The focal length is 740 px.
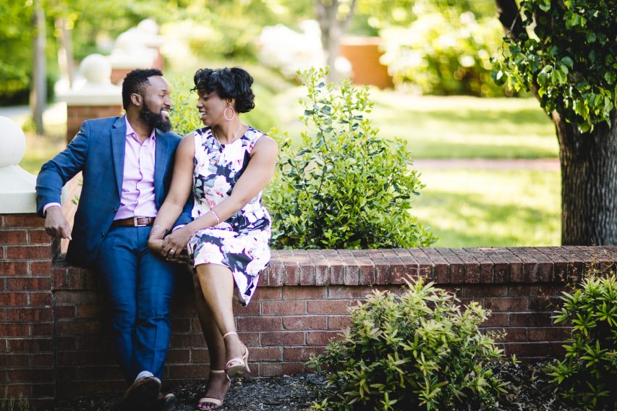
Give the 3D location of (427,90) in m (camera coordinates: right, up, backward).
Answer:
(4.05, 3.92, -25.23)

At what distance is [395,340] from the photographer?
131 inches

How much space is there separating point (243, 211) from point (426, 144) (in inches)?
417

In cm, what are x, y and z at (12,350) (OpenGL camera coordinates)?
(-153, -75, -380)

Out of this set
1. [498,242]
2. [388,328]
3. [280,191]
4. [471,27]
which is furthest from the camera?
[471,27]

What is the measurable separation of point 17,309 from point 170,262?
2.74 ft

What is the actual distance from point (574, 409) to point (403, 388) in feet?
2.86

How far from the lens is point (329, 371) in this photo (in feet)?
13.2

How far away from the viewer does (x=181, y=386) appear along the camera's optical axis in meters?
3.95

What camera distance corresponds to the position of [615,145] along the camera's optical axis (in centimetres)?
541

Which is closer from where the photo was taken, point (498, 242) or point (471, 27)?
point (498, 242)

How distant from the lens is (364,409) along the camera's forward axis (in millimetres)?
3513

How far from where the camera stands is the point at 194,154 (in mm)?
3889

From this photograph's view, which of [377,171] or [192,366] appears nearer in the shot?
[192,366]

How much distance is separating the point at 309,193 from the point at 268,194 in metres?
0.33

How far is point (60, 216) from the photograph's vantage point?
3569 millimetres

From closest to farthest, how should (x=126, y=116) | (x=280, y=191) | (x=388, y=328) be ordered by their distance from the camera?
(x=388, y=328) → (x=126, y=116) → (x=280, y=191)

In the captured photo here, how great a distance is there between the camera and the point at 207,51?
24251 mm

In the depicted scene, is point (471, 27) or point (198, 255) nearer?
point (198, 255)

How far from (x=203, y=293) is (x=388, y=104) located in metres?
18.3

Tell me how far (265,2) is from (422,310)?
801 inches

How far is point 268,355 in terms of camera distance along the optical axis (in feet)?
13.0

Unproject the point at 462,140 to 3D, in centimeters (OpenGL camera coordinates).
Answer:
(307, 131, -1478)
